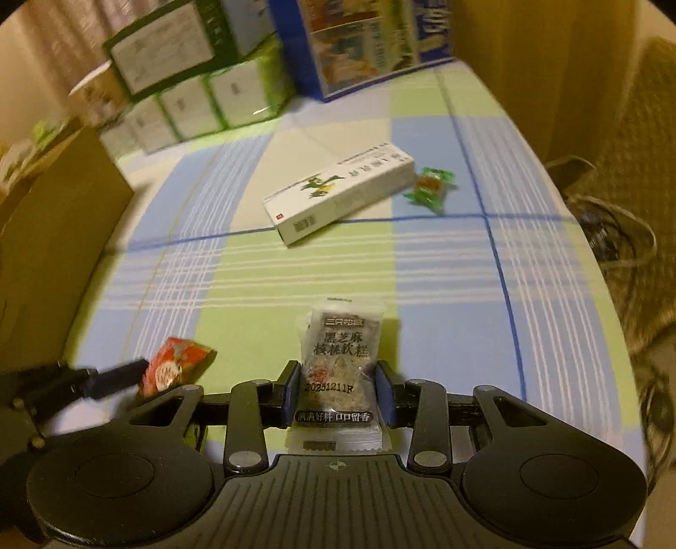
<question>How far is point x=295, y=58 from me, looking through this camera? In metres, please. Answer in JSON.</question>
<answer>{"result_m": 0.358}</answer>
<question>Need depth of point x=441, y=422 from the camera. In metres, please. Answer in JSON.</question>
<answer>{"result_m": 0.072}</answer>
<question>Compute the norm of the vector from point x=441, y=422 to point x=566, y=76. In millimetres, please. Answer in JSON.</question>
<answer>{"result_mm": 780}</answer>
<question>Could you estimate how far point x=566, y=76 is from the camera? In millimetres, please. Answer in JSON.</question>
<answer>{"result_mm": 428}</answer>
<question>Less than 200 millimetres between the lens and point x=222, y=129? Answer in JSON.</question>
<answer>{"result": false}</answer>
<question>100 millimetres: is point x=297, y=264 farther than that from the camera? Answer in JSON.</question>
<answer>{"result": true}</answer>
